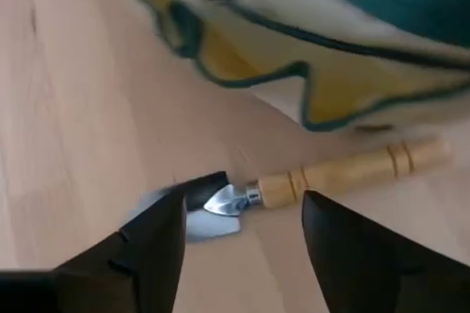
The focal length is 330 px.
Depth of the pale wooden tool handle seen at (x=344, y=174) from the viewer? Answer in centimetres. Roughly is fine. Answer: 17 cm, roughly.
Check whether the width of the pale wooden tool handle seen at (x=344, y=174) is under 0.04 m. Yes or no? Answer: yes
